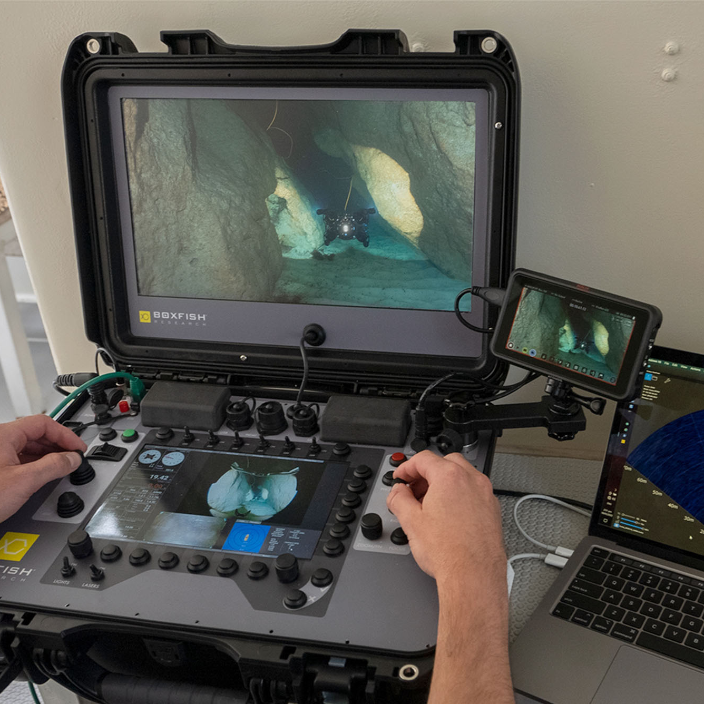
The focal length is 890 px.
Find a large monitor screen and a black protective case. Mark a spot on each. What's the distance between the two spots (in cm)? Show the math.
Large monitor screen: pixel (301, 208), depth ≈ 91.8 cm
Black protective case: pixel (270, 70), depth ≈ 86.8 cm
Difference across the image ≈ 12.8 cm
Depth difference = 91.8 − 86.8 = 5.0 cm
Distance = √(difference across the image² + depth difference²) = √(12.8² + 5.0²) = 13.7 cm
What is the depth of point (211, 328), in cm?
96.4
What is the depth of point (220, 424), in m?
0.911
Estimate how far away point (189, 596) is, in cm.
73.6
